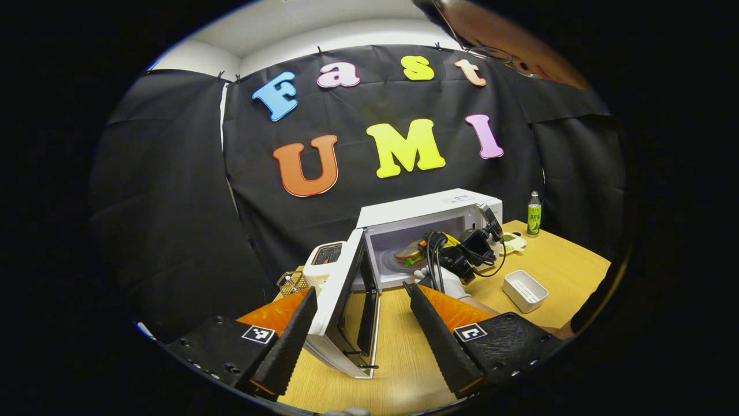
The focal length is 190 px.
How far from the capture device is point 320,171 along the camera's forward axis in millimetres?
771

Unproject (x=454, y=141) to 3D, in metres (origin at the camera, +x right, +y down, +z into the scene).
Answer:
(0.426, -0.389, 0.774)

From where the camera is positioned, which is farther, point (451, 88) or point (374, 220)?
point (451, 88)

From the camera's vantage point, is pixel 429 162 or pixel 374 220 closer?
pixel 374 220

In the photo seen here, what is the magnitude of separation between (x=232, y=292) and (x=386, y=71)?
1.427 metres

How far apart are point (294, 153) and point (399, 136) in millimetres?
482

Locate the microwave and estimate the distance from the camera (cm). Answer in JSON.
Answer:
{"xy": [415, 210], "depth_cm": 48.1}

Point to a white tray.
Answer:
(524, 290)

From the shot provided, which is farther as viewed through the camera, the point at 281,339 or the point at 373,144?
the point at 373,144

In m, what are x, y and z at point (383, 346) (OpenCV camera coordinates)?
(0.034, 0.319, 0.283)

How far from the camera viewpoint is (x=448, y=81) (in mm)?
707

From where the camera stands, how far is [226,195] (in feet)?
2.160

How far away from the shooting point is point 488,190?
0.796 m

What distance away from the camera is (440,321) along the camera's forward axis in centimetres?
8.4

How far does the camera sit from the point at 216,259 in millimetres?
551

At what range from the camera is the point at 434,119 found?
76.0cm

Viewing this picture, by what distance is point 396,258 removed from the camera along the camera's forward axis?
57.3 centimetres

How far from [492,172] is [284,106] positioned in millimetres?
1118

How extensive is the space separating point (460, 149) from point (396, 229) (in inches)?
25.57

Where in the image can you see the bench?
(554,260)
